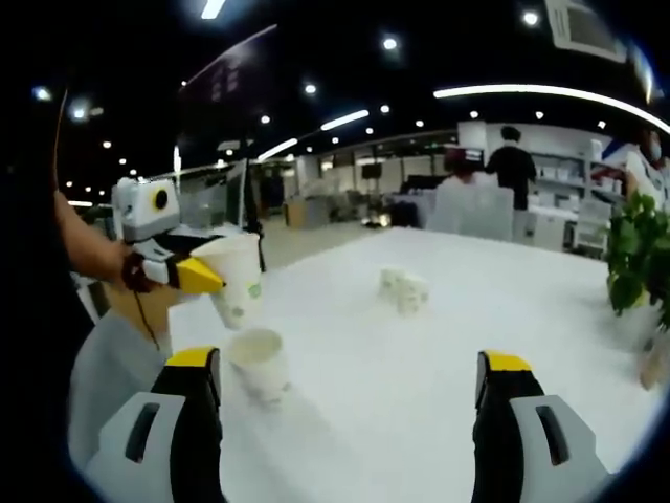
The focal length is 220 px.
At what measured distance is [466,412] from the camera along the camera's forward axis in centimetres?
19.9

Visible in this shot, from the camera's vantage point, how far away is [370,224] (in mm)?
5517

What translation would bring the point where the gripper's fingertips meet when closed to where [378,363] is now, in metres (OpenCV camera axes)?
(0.041, 0.116, 0.192)

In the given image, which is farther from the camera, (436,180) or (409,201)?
(436,180)

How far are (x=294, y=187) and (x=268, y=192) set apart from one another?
2.668 feet

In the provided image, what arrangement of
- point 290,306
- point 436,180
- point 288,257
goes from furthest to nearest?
1. point 436,180
2. point 288,257
3. point 290,306

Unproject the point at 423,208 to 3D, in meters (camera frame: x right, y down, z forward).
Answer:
(1.533, -0.918, 4.113)

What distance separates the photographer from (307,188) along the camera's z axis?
19.672ft

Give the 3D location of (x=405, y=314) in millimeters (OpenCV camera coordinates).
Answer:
(126, 125, 440)

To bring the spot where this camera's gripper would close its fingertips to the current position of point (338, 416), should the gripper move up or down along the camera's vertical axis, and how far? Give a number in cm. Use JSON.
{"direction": "down", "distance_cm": 15.1}

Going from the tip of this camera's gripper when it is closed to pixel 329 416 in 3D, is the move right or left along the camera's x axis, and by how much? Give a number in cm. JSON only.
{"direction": "left", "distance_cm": 3.2}

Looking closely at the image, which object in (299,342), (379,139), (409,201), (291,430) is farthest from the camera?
(379,139)

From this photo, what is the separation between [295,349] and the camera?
0.365 metres

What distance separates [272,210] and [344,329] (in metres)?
6.380

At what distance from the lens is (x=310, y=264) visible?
79.6 centimetres

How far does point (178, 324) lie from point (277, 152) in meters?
6.393

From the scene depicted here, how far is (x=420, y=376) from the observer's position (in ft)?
0.916

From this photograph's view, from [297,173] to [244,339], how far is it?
6.227 meters

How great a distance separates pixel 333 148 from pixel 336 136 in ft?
1.136

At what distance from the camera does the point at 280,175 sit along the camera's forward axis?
19.287ft

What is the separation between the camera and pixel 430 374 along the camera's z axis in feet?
0.916

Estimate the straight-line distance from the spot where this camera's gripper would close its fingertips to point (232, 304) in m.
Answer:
0.127

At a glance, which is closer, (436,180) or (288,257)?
(288,257)

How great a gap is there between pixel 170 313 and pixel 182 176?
6848 millimetres

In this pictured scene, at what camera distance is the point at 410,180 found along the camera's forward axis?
16.121ft

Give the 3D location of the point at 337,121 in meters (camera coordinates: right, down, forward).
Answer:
(-0.175, -3.006, 4.349)

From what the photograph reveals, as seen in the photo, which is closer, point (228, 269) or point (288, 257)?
point (228, 269)
